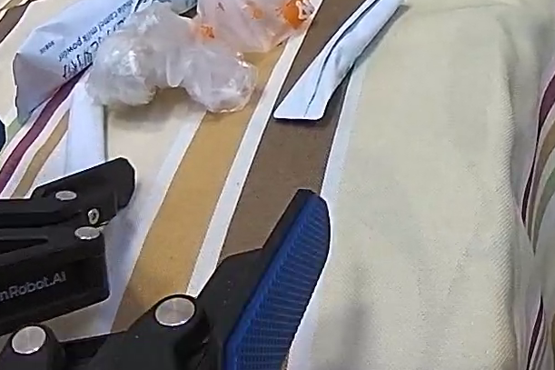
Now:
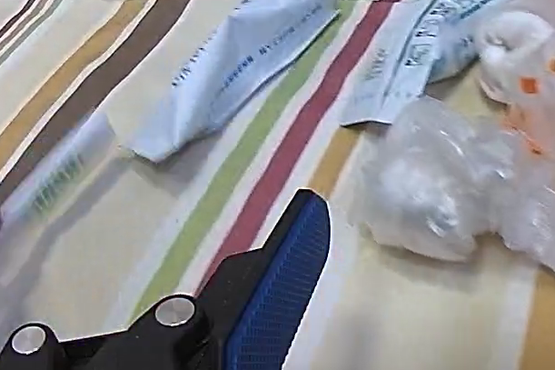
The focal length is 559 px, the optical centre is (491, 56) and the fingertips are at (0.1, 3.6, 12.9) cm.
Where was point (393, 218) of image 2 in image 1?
[105, 79]
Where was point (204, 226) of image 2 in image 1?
[23, 151]
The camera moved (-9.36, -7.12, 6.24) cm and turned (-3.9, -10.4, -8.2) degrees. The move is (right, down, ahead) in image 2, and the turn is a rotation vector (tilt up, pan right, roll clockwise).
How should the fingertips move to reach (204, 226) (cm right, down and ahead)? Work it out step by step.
Same point in image 1: (23, 151)
Lens distortion: too large to triangulate
Depth by eye ≈ 17.7 cm
Right of the camera ≈ -10.4 cm
Down from the camera ≈ 6.2 cm
Offset = (right, down, depth) - fingertips = (-10.4, 6.2, 17.7) - (0.1, 3.6, 12.9) = (-10.5, 2.6, 4.8) cm
Is that point where the fingertips would close? no
